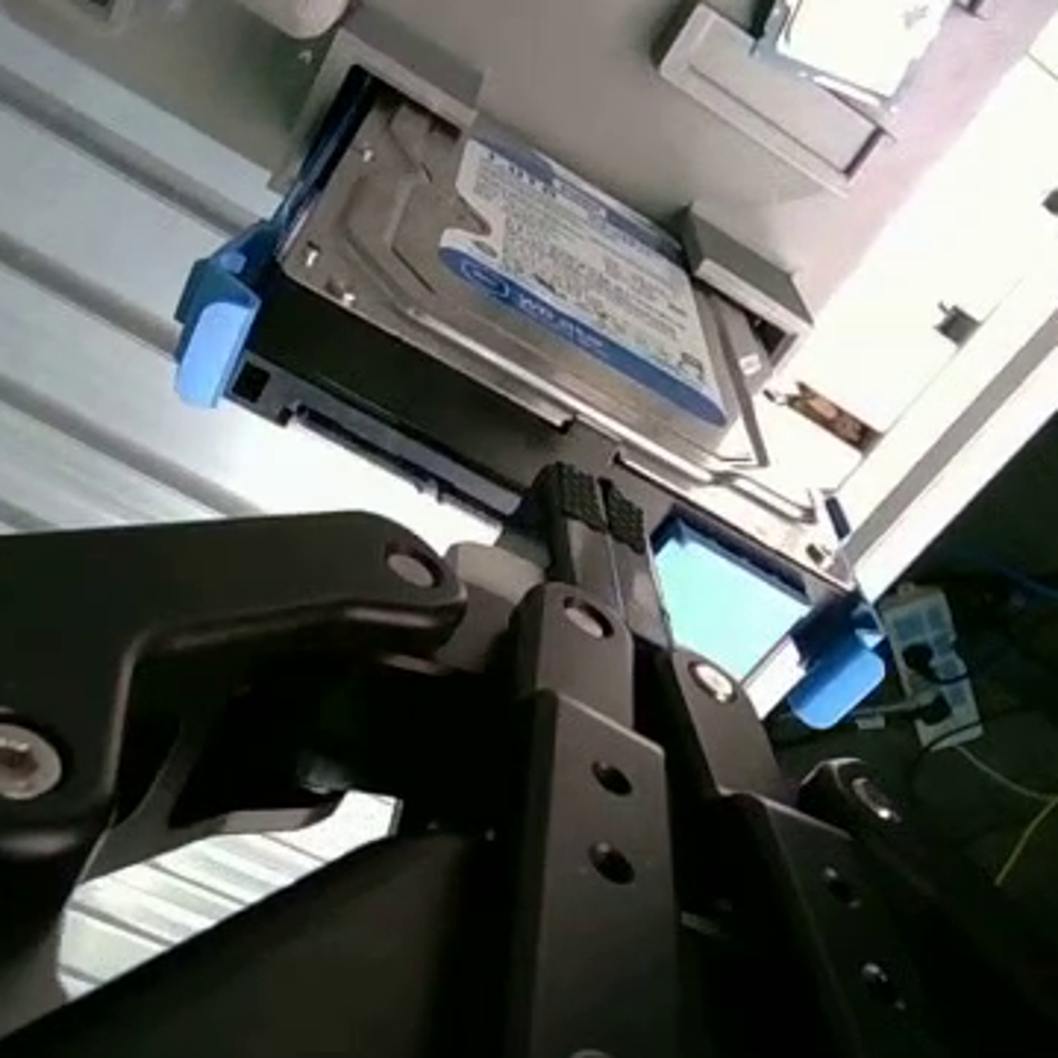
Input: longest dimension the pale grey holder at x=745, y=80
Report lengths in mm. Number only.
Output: 56
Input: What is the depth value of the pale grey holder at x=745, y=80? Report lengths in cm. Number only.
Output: 27.0
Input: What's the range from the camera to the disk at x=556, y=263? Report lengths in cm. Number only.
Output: 22.2
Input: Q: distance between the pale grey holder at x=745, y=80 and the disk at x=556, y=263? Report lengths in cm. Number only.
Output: 8.8
